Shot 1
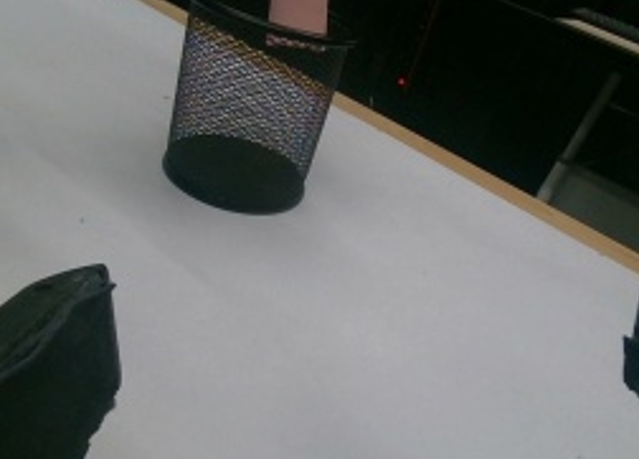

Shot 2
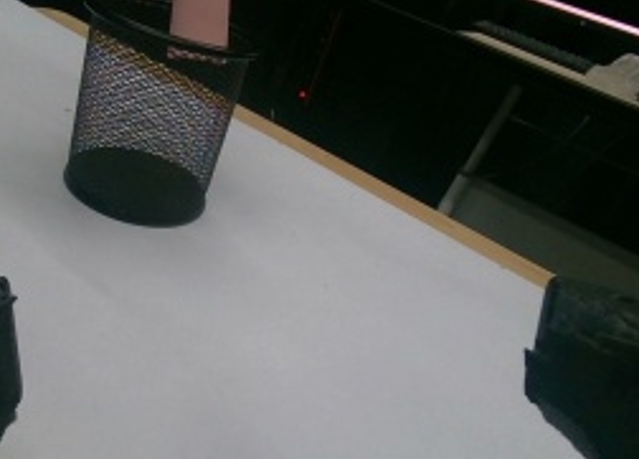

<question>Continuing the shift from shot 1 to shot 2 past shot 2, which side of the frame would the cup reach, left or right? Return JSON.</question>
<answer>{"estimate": "left"}</answer>
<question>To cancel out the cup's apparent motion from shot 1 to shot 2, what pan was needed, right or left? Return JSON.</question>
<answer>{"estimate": "left"}</answer>
